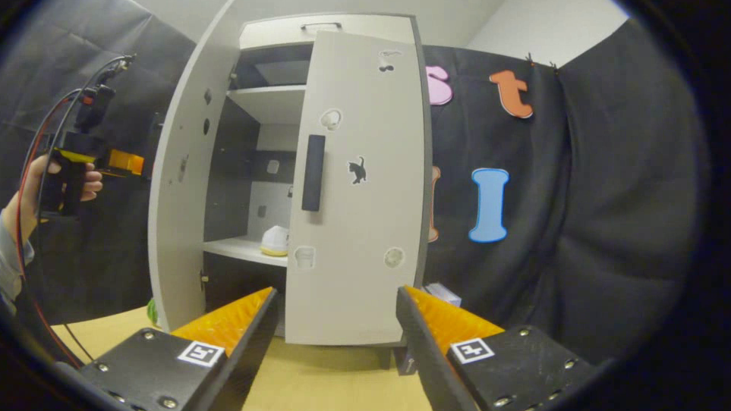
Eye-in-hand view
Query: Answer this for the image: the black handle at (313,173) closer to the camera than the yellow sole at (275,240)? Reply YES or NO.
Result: YES
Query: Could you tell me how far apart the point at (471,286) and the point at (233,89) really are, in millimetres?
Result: 1136
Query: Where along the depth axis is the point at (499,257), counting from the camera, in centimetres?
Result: 85.3
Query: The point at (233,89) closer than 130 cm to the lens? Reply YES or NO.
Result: YES
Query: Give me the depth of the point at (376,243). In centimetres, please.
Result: 46.4
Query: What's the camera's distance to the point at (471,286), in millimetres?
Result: 873
